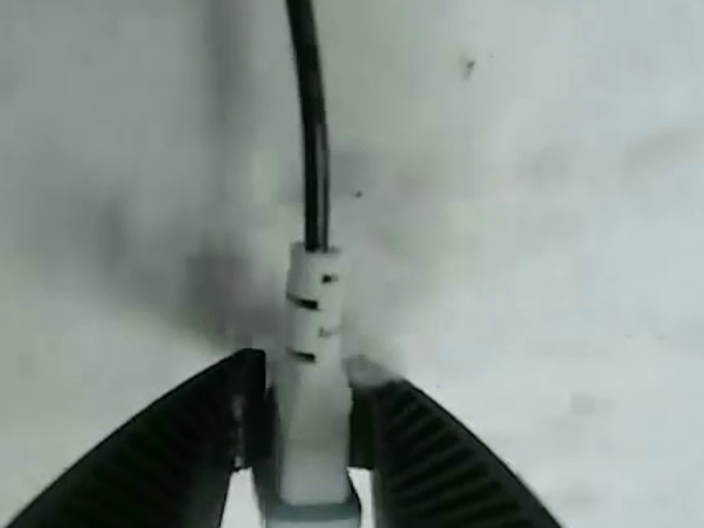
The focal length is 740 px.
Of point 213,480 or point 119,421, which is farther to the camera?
point 119,421

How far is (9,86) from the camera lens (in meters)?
0.109

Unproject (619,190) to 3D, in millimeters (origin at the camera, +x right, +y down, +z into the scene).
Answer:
(42, -12, 121)

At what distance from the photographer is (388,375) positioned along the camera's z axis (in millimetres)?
129

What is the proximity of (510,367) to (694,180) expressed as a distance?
42 millimetres

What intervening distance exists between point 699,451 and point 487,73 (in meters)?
0.081

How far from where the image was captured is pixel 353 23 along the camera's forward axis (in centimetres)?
11.0

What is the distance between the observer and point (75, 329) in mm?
123

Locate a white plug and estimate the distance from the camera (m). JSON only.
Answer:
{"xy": [310, 439], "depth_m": 0.111}

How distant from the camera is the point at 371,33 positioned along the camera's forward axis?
110 mm

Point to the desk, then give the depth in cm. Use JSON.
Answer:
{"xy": [637, 134], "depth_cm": 11.8}

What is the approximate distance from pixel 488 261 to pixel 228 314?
0.044 meters

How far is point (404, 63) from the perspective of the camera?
11.2cm

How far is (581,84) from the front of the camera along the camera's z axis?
11.5 centimetres

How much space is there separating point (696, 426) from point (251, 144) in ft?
0.310

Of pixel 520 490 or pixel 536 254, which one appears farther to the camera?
pixel 536 254

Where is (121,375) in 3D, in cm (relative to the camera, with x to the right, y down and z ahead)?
(-4.0, 1.9, 12.6)

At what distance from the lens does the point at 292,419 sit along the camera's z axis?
0.361 ft
